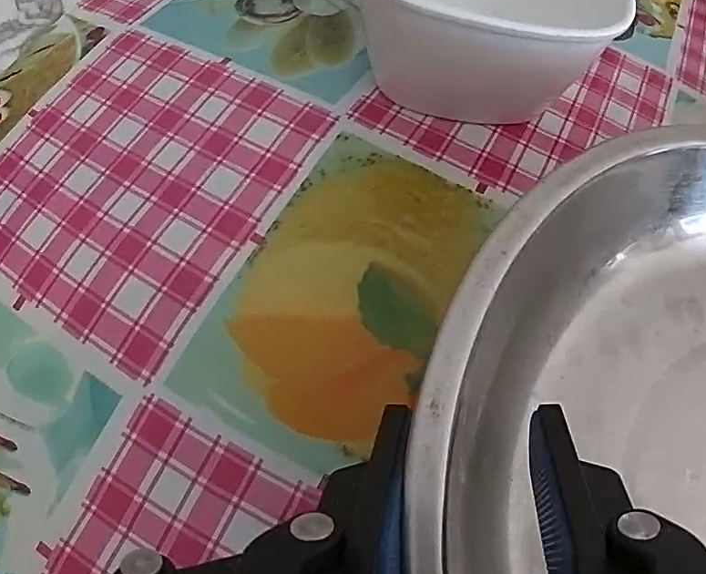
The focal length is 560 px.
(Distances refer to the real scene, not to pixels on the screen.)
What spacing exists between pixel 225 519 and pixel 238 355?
0.050 meters

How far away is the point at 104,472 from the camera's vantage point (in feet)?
0.496

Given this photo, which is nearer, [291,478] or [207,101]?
[291,478]

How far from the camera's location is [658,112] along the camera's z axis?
0.749ft

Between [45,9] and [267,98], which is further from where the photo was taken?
[45,9]

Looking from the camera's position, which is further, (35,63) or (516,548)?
(35,63)

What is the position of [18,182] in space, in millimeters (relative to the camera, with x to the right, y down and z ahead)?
(-138, -40, 195)

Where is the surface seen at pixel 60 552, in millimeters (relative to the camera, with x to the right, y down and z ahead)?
(-92, 78, 139)

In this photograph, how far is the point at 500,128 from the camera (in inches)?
8.54

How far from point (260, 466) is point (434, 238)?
9.5cm

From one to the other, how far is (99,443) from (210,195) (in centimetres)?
9.3

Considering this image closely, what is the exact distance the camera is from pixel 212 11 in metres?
0.241

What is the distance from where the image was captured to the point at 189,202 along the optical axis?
19.4cm

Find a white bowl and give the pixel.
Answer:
(488, 4)

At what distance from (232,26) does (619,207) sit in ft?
0.623

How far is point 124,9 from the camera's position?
242 millimetres

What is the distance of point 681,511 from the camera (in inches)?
4.75

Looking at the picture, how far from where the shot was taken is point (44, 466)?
15.0 cm

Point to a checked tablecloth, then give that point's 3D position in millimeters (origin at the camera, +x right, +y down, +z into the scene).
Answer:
[124, 199], at (-86, -31, 193)
